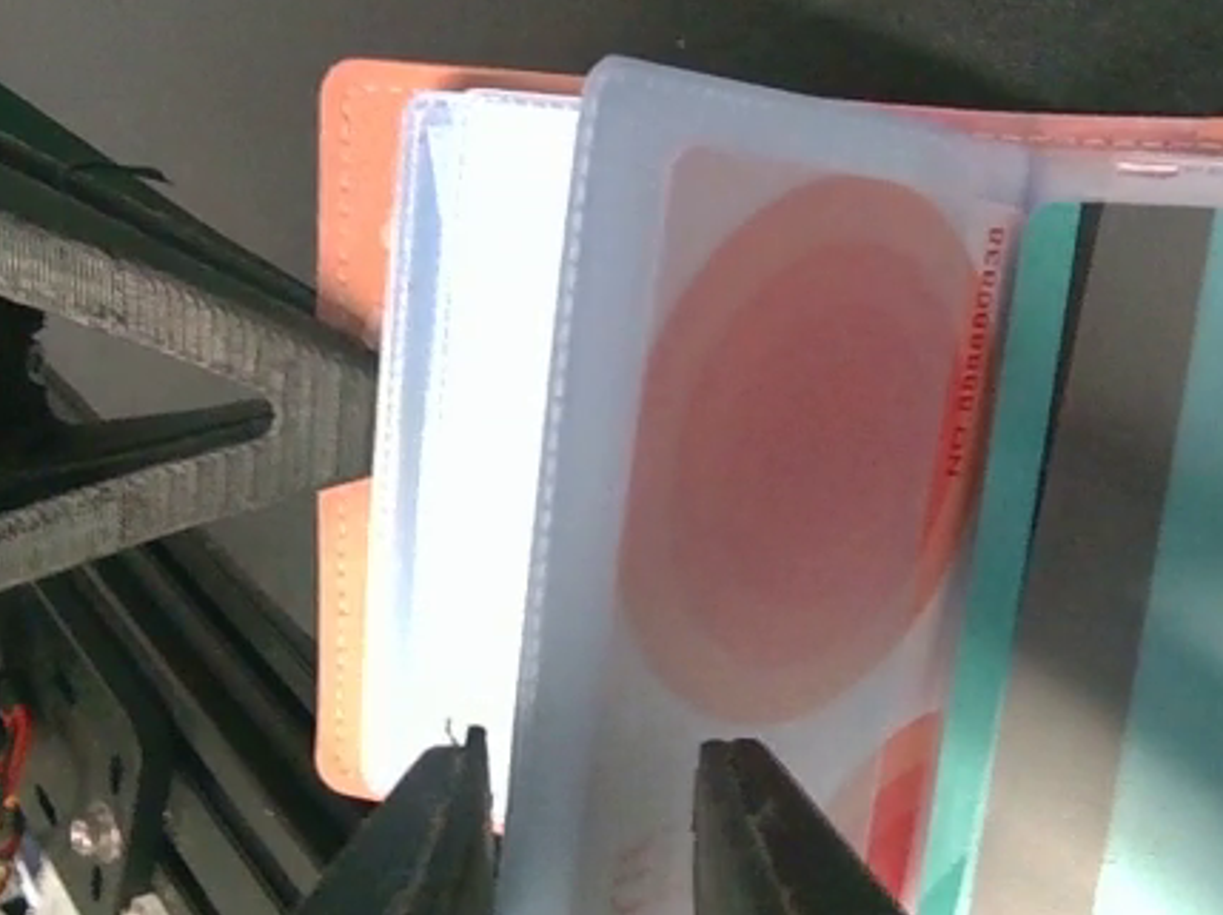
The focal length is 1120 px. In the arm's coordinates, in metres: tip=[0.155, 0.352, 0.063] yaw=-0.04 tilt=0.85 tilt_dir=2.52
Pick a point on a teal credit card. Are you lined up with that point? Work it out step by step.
Teal credit card: at (1210, 833)
Going straight down, the gripper lands at: (593, 799)
Error right in the image ≈ 0.033 m
Error up in the image ≈ -0.010 m
Image right, in the arm's axes = (cos(yaw), sin(yaw)) = (cos(-0.04), sin(-0.04)) = (0.999, -0.040)
Image up, in the arm's axes = (-sin(yaw), cos(yaw)) = (0.040, 0.999)
Move = error right × image right + error up × image up = 0.033 × (0.999, -0.040) + (-0.010) × (0.040, 0.999) = (0.033, -0.011) m
New position = tip + move = (0.155, 0.352) + (0.033, -0.011) = (0.188, 0.341) m
Distance to move = √(0.033² + (-0.011)²) = 0.035 m
Lined up (within 0.02 m)? 0.035 ≥ 0.02, so no
